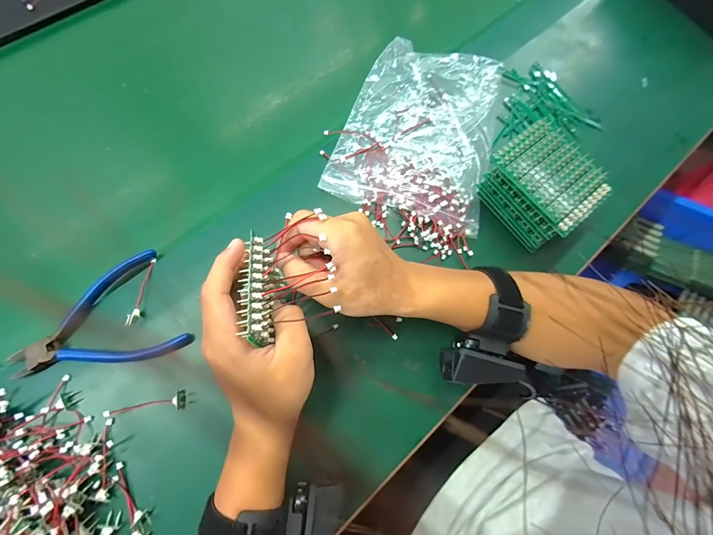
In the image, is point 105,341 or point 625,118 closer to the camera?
point 105,341

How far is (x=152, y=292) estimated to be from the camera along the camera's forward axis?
1.011 ft

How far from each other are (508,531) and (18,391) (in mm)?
505

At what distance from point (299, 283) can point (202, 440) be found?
169 millimetres

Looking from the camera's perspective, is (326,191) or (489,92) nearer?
(326,191)

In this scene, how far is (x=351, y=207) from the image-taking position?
339mm

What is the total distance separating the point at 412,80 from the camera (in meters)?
0.40

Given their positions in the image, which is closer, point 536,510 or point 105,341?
point 105,341

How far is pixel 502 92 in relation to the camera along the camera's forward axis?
40.0cm

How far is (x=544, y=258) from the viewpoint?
35.2 centimetres

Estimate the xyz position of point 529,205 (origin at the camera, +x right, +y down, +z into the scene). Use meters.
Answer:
(0.168, -0.061, 0.308)

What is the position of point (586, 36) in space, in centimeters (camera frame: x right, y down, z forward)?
(32.3, -32.3, 44.2)

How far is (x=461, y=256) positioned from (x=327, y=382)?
186mm

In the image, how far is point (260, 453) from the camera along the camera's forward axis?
0.689 feet

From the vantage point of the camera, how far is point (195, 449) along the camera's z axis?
268 millimetres

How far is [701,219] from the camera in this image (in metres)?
0.67

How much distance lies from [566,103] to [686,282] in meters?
0.61

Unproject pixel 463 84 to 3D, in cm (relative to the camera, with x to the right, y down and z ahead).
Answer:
(13.4, -23.1, 39.8)

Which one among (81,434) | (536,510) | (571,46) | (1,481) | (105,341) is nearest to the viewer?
(1,481)

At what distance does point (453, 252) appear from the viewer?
33.2 cm

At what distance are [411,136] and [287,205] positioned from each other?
0.547 ft

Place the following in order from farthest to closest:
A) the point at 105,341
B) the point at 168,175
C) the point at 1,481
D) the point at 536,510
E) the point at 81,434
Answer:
1. the point at 168,175
2. the point at 536,510
3. the point at 105,341
4. the point at 81,434
5. the point at 1,481

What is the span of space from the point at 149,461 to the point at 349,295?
222 mm
